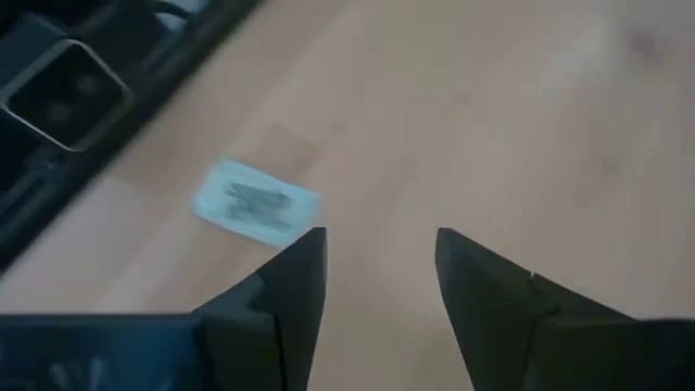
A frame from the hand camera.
Question: The point at (455, 83) — depth?
A. 0.098 m
B. 0.207 m
C. 0.143 m
Answer: B. 0.207 m

Question: distance from camera to the point at (344, 366)?
A. 0.950 m
B. 0.159 m
C. 0.524 m
D. 0.289 m
Answer: B. 0.159 m

Question: Give me the depth of the point at (95, 265).
A. 0.173 m
B. 0.023 m
C. 0.089 m
D. 0.045 m
Answer: A. 0.173 m

Question: Depth reading at the point at (167, 153)?
A. 0.517 m
B. 0.193 m
C. 0.316 m
Answer: B. 0.193 m

Question: how far is the point at (455, 83) from the point at (344, 366) in real life
A. 0.294 m
B. 0.524 m
C. 0.165 m
Answer: C. 0.165 m

